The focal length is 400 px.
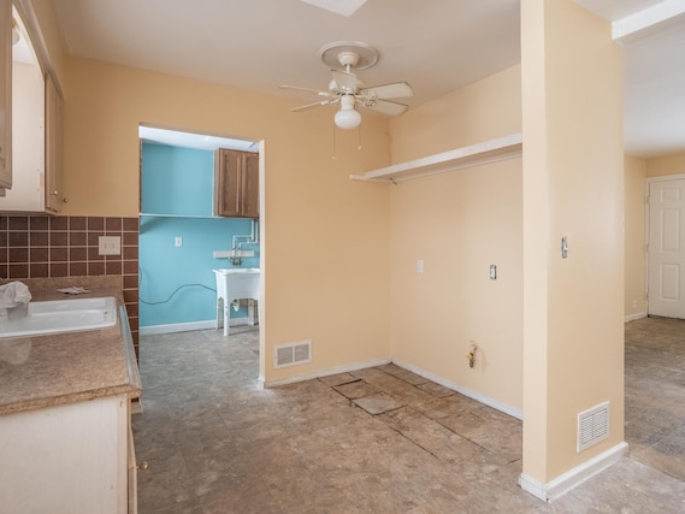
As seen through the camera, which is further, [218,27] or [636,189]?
[636,189]

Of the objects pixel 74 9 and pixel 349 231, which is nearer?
pixel 74 9

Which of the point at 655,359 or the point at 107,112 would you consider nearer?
the point at 107,112

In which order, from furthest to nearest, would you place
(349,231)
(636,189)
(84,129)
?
(636,189), (349,231), (84,129)

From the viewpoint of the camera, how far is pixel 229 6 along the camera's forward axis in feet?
7.08

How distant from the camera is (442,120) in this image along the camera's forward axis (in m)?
3.42

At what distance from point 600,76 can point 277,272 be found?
259 cm

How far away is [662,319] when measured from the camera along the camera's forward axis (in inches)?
226

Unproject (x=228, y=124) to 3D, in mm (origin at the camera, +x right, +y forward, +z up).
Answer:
(-907, 3258, 1055)

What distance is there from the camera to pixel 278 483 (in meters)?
2.09

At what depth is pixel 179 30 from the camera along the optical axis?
2.43 metres

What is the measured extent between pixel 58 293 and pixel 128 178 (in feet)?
2.94

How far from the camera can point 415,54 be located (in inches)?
105

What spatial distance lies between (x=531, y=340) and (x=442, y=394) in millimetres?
1475

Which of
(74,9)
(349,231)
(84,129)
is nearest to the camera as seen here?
(74,9)

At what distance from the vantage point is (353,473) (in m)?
2.16

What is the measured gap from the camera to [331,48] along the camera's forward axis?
2569 millimetres

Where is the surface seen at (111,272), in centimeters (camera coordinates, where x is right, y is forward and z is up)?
(-163, 292, -11)

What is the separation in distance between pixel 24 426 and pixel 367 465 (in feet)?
5.66

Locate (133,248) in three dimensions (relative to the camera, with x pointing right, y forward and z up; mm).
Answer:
(-1504, 2970, 61)

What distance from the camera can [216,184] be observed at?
5.21m

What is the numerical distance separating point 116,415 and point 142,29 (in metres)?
2.30

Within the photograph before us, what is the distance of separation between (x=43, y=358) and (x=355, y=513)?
4.67 feet
